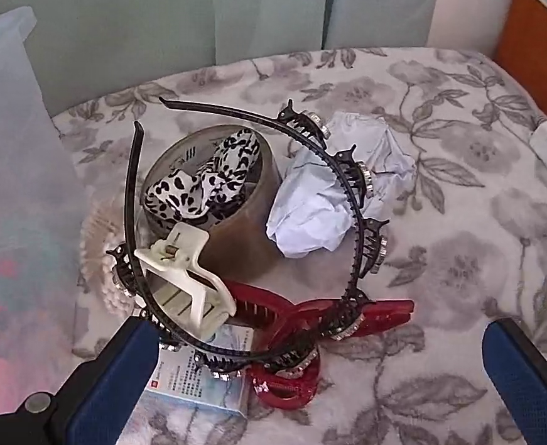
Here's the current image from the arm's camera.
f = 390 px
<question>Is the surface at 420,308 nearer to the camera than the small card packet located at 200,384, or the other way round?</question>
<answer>The small card packet located at 200,384</answer>
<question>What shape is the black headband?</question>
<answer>It is a curved U shape, open at one end.</answer>
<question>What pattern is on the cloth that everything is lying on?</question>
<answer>It has a pattern of flowers and leaves.</answer>
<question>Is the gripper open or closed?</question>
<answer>Wide open</answer>
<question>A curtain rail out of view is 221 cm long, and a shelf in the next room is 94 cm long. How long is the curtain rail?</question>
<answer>The curtain rail is 221 cm long.</answer>
